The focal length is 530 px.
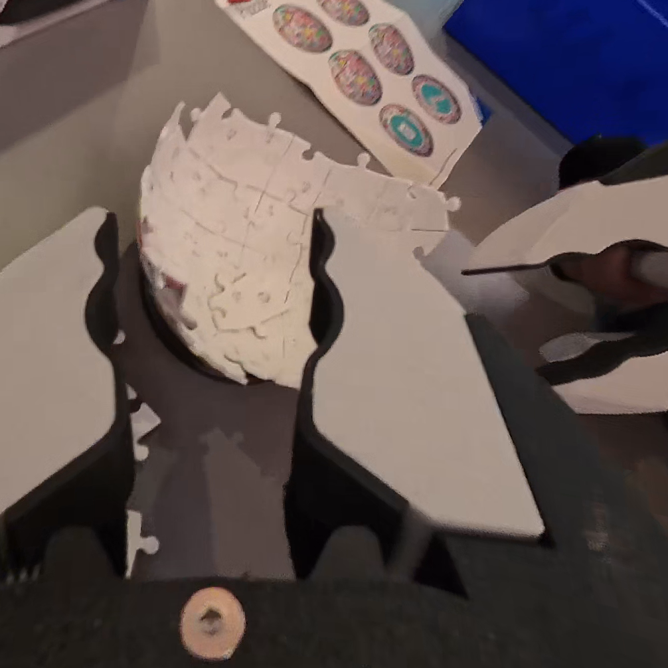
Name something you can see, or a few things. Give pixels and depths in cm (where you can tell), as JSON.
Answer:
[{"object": "blue bin", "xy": [618, 28], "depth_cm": 40.3}, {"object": "printed leaflet", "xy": [348, 56], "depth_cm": 35.7}, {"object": "partly built puzzle ball", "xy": [224, 235], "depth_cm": 21.4}, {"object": "black stand", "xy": [157, 301]}]

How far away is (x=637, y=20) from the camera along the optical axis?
39.4 cm

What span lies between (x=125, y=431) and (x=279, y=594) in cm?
3.0

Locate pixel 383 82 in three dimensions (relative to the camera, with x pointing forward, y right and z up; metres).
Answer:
(0.372, 0.033, 0.180)

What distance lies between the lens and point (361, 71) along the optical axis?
361mm

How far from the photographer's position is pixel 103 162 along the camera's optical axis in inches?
8.96

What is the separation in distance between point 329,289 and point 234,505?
0.145m

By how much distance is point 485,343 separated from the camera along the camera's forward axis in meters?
0.094

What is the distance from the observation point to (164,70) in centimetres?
26.5

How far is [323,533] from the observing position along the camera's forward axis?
23.6cm

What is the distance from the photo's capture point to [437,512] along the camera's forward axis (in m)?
0.070

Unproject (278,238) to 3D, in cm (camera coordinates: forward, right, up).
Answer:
(23.2, -2.6, 4.3)

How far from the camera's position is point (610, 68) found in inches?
16.80
